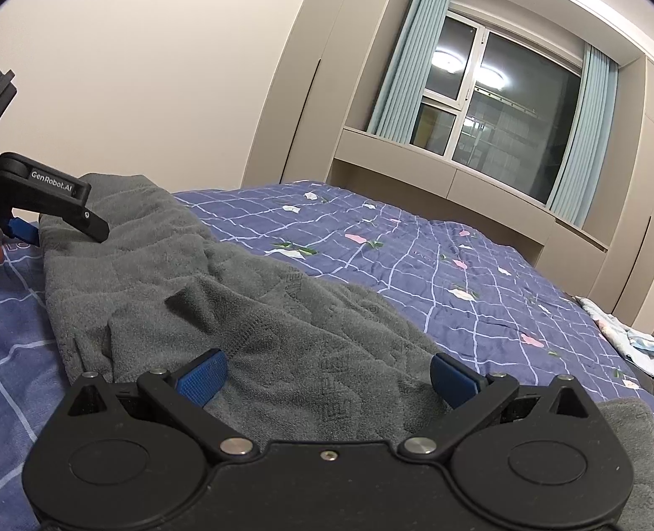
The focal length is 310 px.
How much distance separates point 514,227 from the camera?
1.548 metres

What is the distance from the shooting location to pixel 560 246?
4.830 feet

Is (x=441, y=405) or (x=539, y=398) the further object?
(x=441, y=405)

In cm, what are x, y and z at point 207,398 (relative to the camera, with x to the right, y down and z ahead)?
(-4.6, 5.1, 10.8)

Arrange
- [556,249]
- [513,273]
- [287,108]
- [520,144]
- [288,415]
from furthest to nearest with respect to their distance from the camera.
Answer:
1. [520,144]
2. [287,108]
3. [556,249]
4. [513,273]
5. [288,415]

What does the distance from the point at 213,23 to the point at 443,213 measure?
1618 millimetres

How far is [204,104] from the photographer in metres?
1.319

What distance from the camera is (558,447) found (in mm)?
44

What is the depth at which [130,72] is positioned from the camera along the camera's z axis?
84.2 cm

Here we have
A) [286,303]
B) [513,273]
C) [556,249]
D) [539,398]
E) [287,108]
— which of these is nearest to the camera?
[539,398]

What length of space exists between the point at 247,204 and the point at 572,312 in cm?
77.1

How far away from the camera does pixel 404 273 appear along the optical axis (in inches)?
19.23

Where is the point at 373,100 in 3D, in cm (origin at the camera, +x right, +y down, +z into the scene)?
(33.1, -119.9, 204.2)

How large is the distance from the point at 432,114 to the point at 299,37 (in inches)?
44.44

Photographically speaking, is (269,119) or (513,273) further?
(269,119)

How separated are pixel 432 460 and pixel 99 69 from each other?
127.8 centimetres

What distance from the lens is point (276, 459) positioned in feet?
0.166

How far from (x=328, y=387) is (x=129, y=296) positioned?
0.136 m

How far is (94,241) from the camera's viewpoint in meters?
0.207

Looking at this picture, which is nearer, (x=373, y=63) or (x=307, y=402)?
(x=307, y=402)

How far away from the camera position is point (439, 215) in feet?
5.809

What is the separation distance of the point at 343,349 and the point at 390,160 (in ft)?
5.544

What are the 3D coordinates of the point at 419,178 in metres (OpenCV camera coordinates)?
(0.511, -0.487, 1.656)
